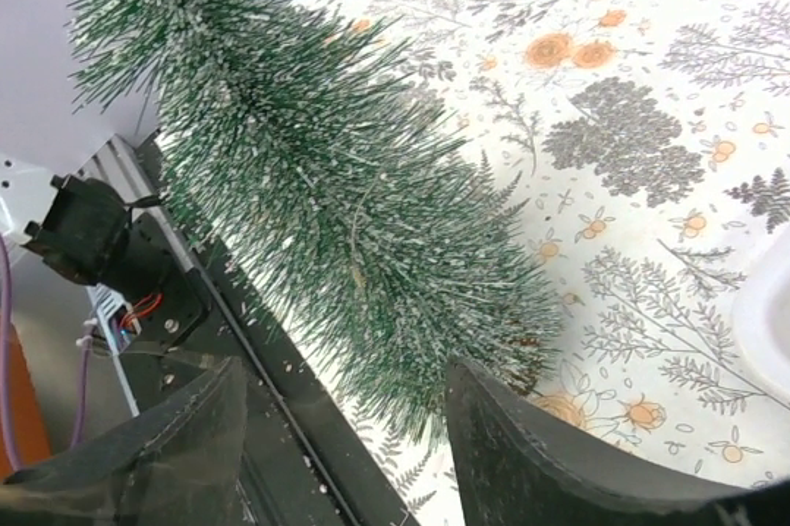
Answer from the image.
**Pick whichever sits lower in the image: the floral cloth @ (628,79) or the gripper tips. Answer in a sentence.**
The gripper tips are lower in the image.

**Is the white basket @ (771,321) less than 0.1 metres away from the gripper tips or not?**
Nope

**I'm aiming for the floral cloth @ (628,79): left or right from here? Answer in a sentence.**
With the gripper as reference, the floral cloth @ (628,79) sits to the right.

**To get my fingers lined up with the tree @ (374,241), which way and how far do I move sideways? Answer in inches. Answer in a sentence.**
In the left-right direction, the tree @ (374,241) is displaced from the claw by 0.5 inches right.

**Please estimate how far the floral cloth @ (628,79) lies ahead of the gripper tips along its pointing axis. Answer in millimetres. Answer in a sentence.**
In the gripper's forward direction, the gap from the tips to the floral cloth @ (628,79) measures 336 millimetres.

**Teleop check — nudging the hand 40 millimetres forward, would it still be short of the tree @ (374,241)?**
Yep

